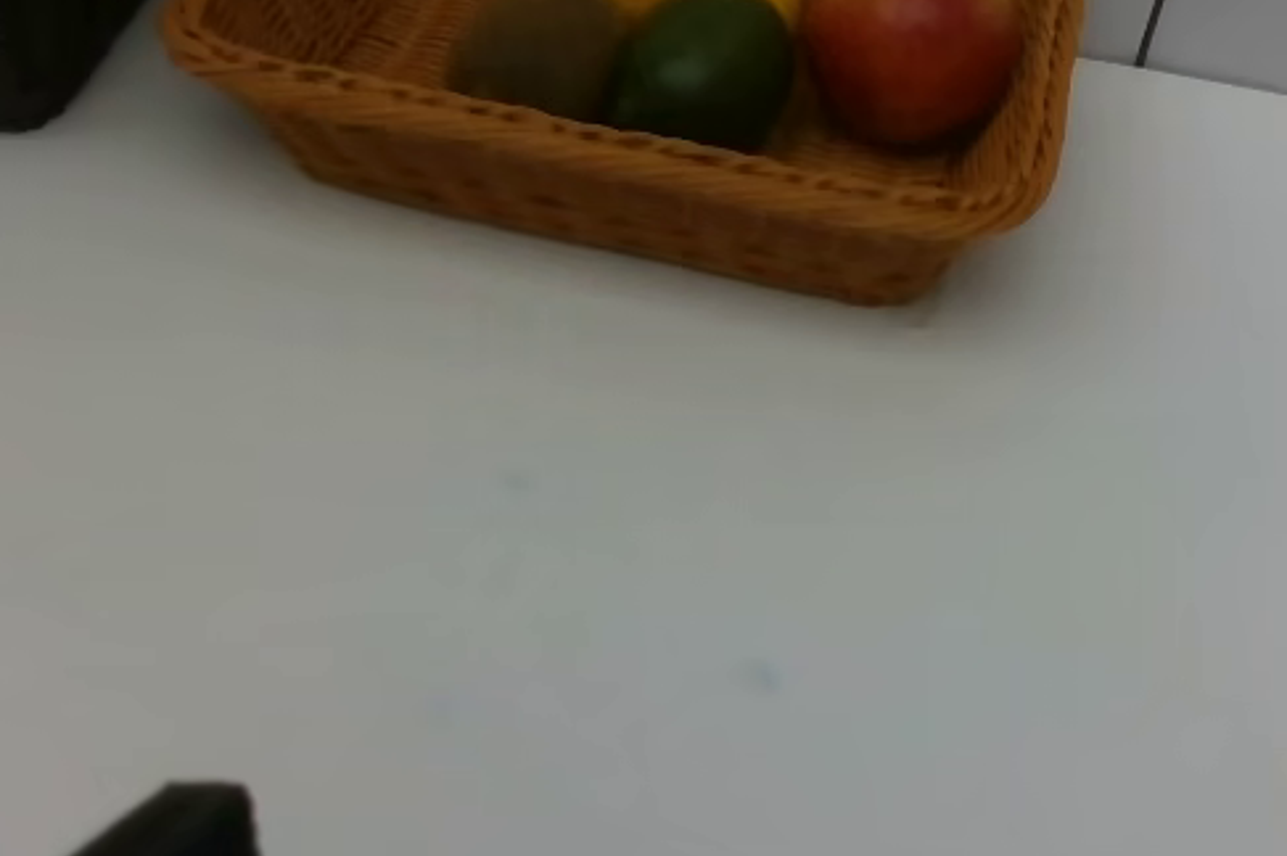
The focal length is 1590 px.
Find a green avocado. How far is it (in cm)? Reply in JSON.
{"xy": [704, 72], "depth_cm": 54.2}
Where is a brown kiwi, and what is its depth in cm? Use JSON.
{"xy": [540, 46], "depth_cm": 54.6}
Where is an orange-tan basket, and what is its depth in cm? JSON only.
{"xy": [323, 11], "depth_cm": 60.7}
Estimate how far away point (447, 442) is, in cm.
50.0
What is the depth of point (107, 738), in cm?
41.9
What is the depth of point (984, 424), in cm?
53.0
